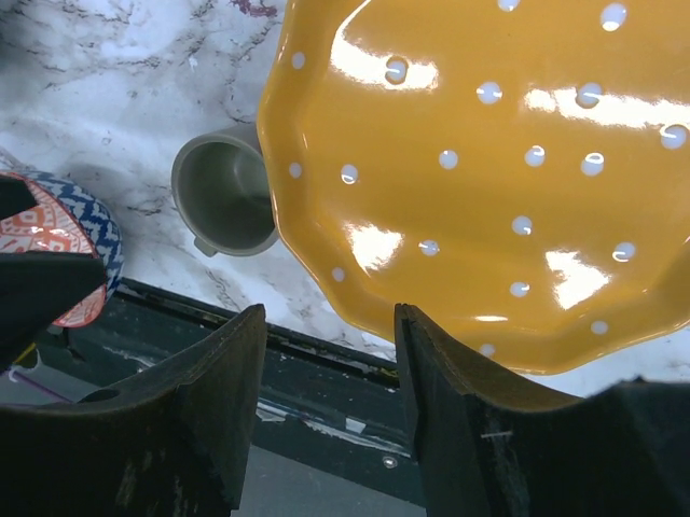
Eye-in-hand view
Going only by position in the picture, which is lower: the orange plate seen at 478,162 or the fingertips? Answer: The fingertips.
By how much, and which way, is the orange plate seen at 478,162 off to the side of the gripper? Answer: 6.0 centimeters to the right.
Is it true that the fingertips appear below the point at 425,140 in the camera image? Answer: Yes.
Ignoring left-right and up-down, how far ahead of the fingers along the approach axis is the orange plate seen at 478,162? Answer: 6.3 centimeters.
